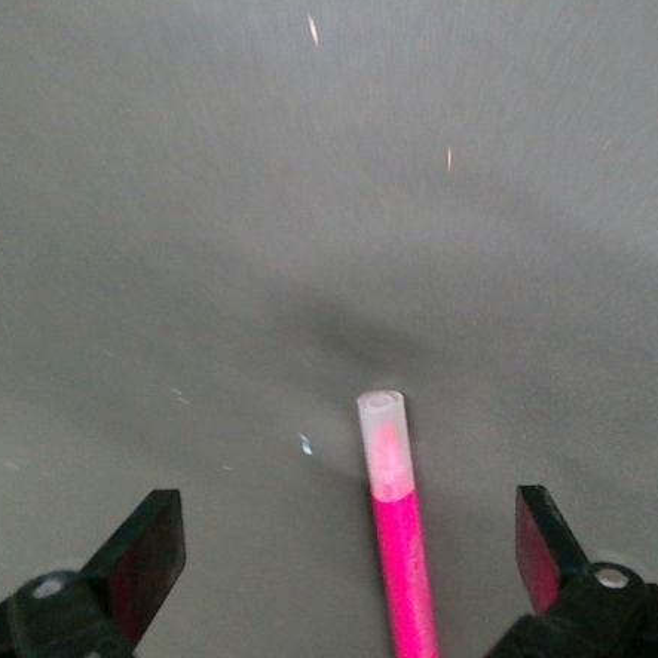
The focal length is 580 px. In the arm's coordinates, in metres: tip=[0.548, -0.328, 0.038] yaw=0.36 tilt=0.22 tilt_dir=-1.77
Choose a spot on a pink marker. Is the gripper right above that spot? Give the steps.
Pink marker: at (398, 532)
Where the gripper would land: (369, 463)
Offset right in the picture ≈ 0.010 m
Offset up in the picture ≈ -0.027 m
Picture right, in the arm's axes = (cos(yaw), sin(yaw)) = (cos(0.36), sin(0.36)) = (0.936, 0.352)
Picture up, in the arm's axes = (-sin(yaw), cos(yaw)) = (-0.352, 0.936)
Move = offset right × picture right + offset up × picture up = 0.010 × (0.936, 0.352) + (-0.027) × (-0.352, 0.936) = (0.019, -0.022) m
New position = tip + move = (0.548, -0.328) + (0.019, -0.022) = (0.567, -0.350) m
Length of the move = √(0.019² + (-0.022)²) = 0.029 m
Lined up (within 0.02 m)? 0.029 ≥ 0.02, so no
